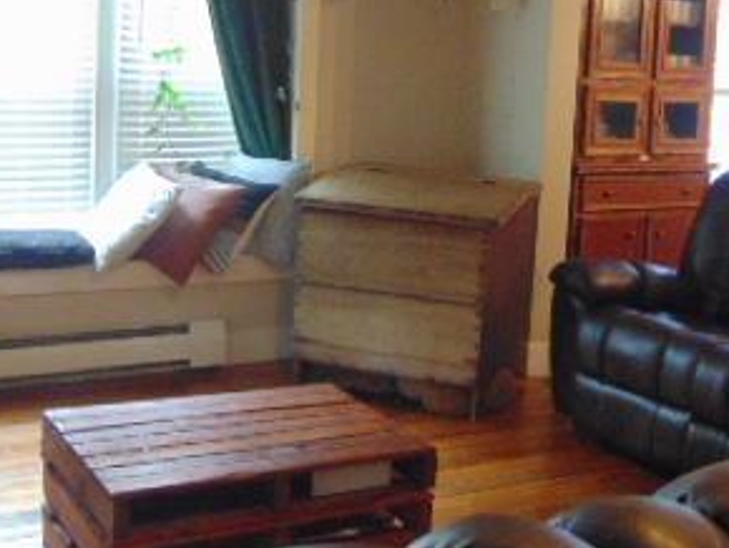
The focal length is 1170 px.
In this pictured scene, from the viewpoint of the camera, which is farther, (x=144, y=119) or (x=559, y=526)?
(x=144, y=119)

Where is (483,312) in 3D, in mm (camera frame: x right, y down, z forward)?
(441, 141, 4303)

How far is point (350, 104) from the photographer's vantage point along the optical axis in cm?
493

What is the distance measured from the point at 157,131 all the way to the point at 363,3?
102 centimetres

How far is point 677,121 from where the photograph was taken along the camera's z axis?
5.48 meters

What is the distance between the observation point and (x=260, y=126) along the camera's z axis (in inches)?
193

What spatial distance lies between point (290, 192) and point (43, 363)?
1.15 m

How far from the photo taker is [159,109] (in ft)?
16.0

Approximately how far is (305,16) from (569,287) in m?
1.63

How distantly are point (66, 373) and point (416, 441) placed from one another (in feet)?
6.99

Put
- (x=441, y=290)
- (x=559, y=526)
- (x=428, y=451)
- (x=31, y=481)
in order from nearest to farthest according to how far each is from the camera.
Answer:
1. (x=559, y=526)
2. (x=428, y=451)
3. (x=31, y=481)
4. (x=441, y=290)

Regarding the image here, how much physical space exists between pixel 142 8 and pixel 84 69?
34cm

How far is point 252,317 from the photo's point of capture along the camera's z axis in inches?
194

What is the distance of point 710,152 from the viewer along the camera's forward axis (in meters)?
6.15

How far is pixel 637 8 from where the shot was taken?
520 cm

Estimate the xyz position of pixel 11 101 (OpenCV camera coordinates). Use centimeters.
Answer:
(-138, -67, 458)

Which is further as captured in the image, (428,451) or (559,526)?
(428,451)

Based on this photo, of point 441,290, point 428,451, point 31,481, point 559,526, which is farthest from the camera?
point 441,290

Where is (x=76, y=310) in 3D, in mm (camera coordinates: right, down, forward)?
(-1105, 136, 4566)

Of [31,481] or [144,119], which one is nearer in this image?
[31,481]

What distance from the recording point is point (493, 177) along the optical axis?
507cm

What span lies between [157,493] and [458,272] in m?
2.01

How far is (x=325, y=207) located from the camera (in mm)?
4496
